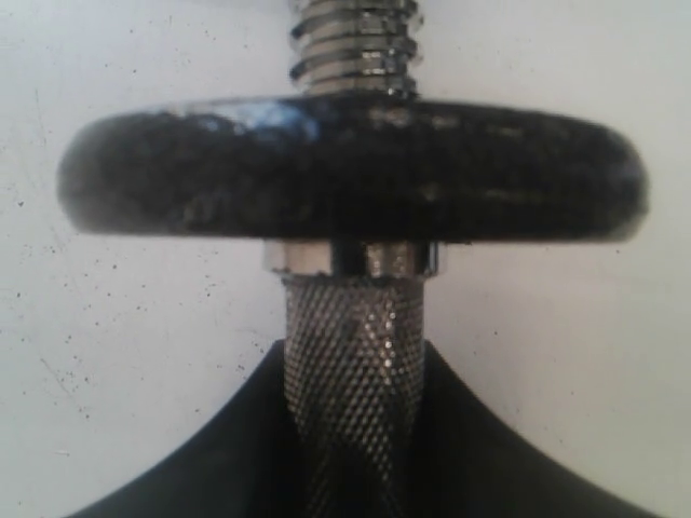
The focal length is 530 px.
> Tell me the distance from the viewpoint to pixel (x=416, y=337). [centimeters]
~8.7cm
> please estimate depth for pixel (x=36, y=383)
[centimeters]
~13.5cm
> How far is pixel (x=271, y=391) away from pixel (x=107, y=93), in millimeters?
~106mm
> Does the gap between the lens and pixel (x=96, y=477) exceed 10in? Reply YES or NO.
NO
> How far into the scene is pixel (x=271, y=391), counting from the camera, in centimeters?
~9.1cm
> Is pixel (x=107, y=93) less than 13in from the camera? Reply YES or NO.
YES
